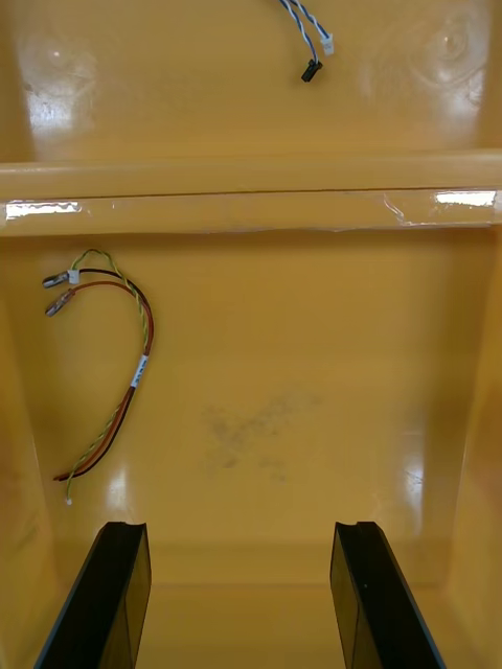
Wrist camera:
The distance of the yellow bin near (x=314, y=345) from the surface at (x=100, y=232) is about 0.144 m.
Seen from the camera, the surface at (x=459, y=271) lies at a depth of 0.247 m.
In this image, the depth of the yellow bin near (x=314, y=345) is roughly 0.262 m.
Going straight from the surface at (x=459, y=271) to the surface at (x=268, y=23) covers 0.174 m.
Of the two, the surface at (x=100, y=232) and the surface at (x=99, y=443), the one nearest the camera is the surface at (x=100, y=232).
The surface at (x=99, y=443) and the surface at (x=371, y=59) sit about 0.285 m from each other.
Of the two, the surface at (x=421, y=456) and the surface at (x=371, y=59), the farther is the surface at (x=421, y=456).
